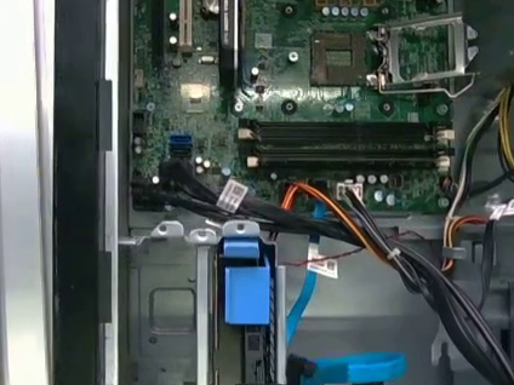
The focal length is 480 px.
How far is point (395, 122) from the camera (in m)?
0.362
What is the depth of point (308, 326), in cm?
38.2
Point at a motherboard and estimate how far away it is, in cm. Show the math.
Position in the image: (293, 46)
Opposite edges: (135, 63), (463, 70)
Apparent size = √((463 − 135)² + (70 − 63)²) = 328 px
Real size ≈ 24.2 cm
Distance from the camera = focal length × real size ÷ apparent size = 480 × 24.2 ÷ 328 = 35.4 cm
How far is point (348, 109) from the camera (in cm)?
36.2
